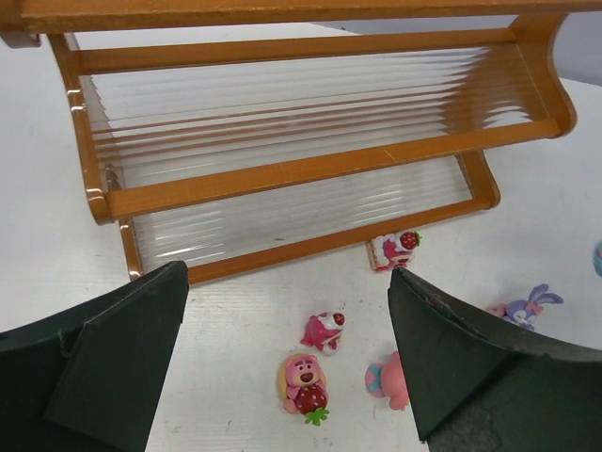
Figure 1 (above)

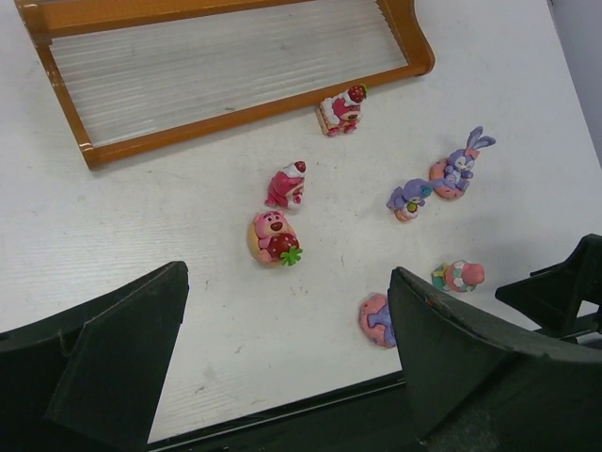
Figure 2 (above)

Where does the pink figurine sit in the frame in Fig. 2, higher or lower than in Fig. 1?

higher

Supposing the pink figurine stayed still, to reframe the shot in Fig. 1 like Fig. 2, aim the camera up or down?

down

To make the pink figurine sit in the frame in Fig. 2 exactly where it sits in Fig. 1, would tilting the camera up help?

yes

